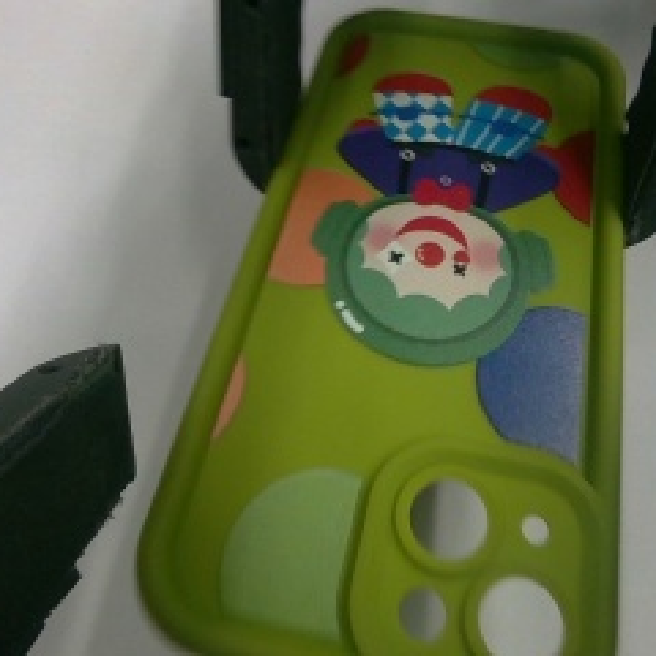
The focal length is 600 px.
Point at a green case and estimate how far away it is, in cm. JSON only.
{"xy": [384, 512], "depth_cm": 9.6}
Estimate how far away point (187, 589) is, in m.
0.092
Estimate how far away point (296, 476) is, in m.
0.099
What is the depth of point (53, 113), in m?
0.221
